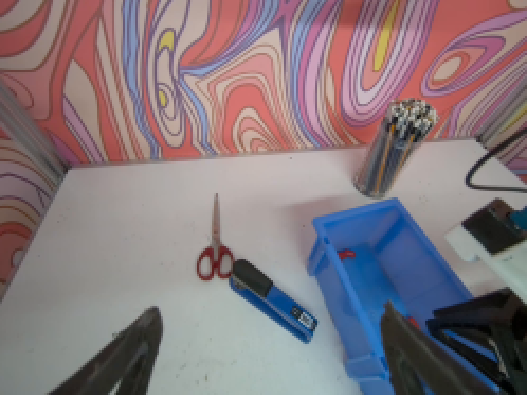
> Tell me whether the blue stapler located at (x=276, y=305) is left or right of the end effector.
right
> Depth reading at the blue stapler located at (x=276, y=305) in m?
0.315
